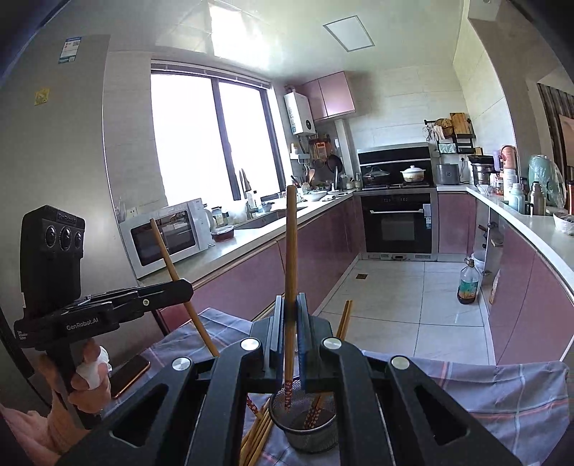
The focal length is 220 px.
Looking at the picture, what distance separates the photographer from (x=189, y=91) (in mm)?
1354

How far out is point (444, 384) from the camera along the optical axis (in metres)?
0.23

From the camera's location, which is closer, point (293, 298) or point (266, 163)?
point (293, 298)

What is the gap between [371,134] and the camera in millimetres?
2398

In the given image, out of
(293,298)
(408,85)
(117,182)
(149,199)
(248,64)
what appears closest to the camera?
(293,298)

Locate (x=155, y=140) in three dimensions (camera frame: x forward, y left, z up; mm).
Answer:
(1086, 842, 681)

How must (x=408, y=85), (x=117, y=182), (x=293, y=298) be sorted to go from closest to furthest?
1. (x=293, y=298)
2. (x=117, y=182)
3. (x=408, y=85)

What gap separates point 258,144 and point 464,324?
248.5cm

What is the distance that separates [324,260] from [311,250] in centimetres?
23.7

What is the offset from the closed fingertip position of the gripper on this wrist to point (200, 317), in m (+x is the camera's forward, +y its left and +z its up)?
(0.461, 0.261, -0.168)

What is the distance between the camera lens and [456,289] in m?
1.47

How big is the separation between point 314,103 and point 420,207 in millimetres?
1807

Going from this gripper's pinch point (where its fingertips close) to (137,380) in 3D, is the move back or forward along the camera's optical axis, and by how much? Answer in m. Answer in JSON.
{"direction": "forward", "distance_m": 0.218}

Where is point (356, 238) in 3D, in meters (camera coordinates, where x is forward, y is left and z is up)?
(2.449, -0.780, 0.110)

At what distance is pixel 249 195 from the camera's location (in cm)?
170.6

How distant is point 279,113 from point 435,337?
2581mm

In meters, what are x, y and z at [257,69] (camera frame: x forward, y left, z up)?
(1.745, 0.333, 1.888)

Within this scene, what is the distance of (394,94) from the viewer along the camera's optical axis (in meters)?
2.00

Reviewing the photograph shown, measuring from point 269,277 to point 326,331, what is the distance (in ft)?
3.54

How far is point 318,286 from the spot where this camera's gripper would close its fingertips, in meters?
1.55

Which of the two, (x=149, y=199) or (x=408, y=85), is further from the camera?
(x=408, y=85)

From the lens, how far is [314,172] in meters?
2.41

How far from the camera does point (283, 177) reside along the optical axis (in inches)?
96.60

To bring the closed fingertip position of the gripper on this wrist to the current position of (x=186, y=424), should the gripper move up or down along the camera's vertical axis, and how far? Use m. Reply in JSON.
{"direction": "down", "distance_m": 0.017}

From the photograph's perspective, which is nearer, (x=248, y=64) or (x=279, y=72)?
(x=248, y=64)

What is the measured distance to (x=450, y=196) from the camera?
5.516ft

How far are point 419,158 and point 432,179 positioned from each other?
0.28m
